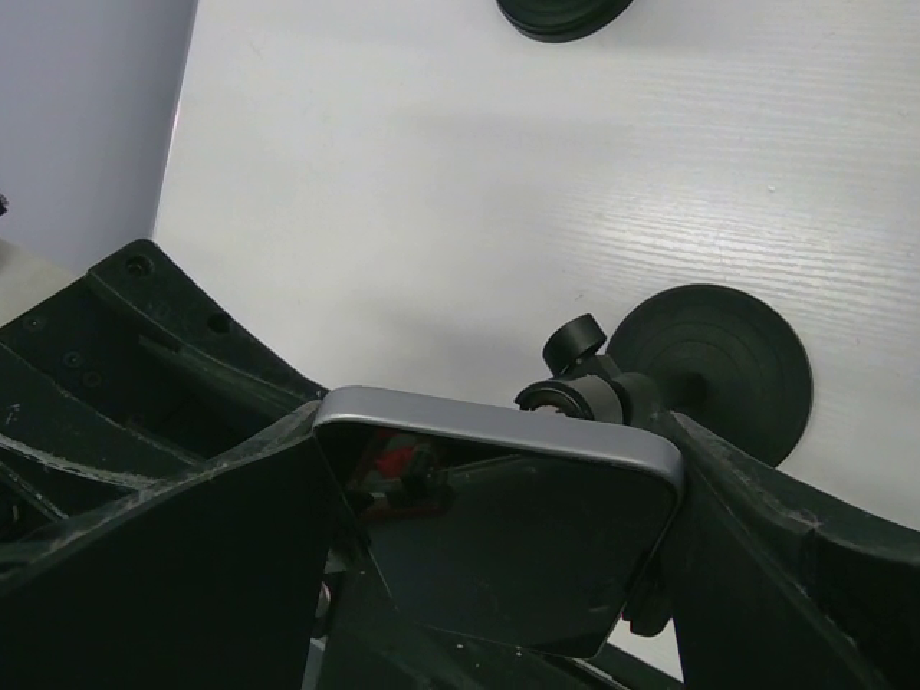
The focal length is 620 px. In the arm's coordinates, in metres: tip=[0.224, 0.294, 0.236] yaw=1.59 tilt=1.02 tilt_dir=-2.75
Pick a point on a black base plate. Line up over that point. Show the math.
Black base plate: at (703, 338)
Going straight down, the gripper lands at: (496, 418)
Error right in the picture ≈ -0.002 m
Error up in the picture ≈ 0.029 m
Picture right, in the arm's axes = (cos(yaw), sin(yaw)) = (cos(1.59), sin(1.59)) = (-0.019, 1.000)
Picture up, in the arm's axes = (-sin(yaw), cos(yaw)) = (-1.000, -0.019)
Move = error right · picture right + error up · picture up = -0.002 · (-0.019, 1.000) + 0.029 · (-1.000, -0.019) = (-0.029, -0.003) m
New position = tip + move = (0.224, 0.294) + (-0.029, -0.003) = (0.195, 0.291) m
Distance to move = √((-0.029)² + (-0.003)²) = 0.029 m
Lined up before the move (within 0.02 m)? 0.029 ≥ 0.02, so no
